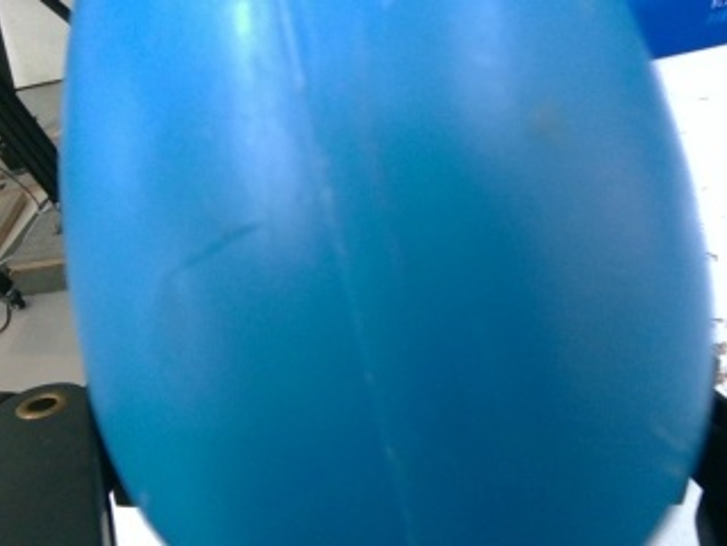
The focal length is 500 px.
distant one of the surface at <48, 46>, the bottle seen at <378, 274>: The surface at <48, 46>.
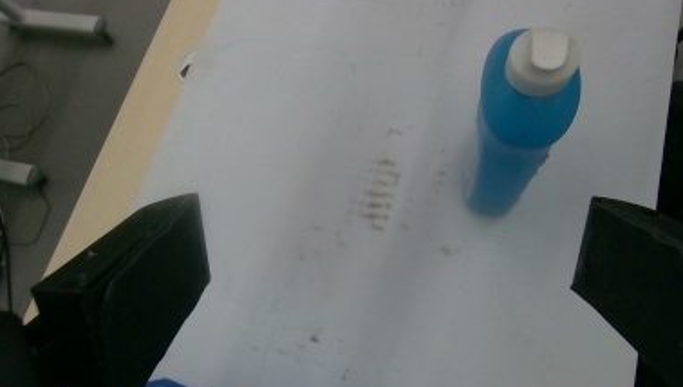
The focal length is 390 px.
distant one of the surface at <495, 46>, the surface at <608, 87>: The surface at <608, 87>.
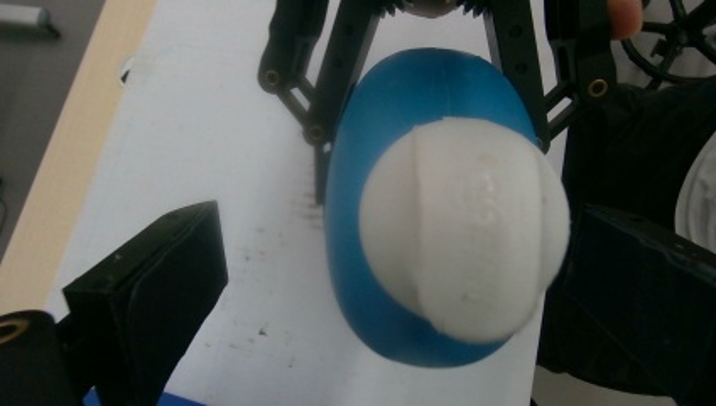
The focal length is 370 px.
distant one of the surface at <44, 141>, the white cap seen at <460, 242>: The surface at <44, 141>.
